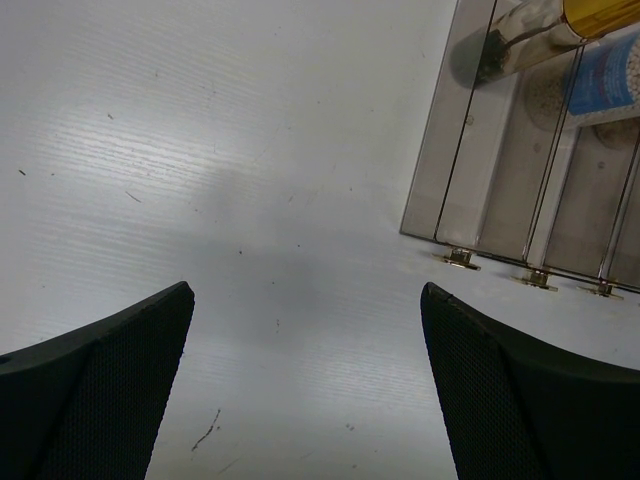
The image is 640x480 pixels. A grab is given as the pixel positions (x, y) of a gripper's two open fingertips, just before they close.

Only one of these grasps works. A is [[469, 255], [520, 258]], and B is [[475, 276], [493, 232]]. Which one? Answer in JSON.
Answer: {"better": "B", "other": "too_narrow"}

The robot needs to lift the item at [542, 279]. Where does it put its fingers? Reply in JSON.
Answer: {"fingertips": [[497, 239], [534, 294]]}

